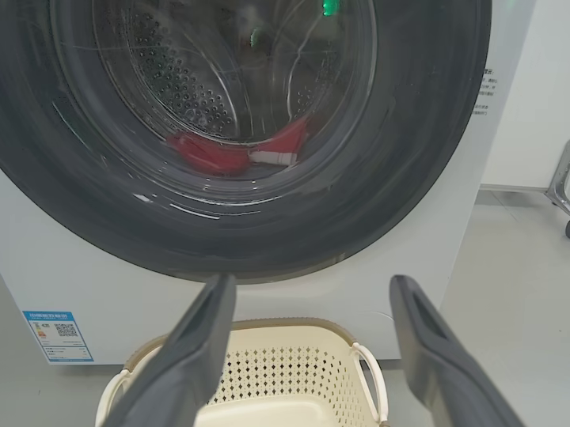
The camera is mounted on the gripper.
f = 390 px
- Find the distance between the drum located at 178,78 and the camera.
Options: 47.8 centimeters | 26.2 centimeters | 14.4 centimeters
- 47.8 centimeters
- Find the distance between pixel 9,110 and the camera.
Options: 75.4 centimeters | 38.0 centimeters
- 38.0 centimeters
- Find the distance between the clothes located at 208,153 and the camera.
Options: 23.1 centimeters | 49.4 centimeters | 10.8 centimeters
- 49.4 centimeters
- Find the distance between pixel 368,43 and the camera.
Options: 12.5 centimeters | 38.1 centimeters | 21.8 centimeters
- 38.1 centimeters
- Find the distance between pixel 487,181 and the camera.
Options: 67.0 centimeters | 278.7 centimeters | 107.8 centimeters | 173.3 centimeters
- 107.8 centimeters
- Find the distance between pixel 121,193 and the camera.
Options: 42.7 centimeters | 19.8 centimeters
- 42.7 centimeters
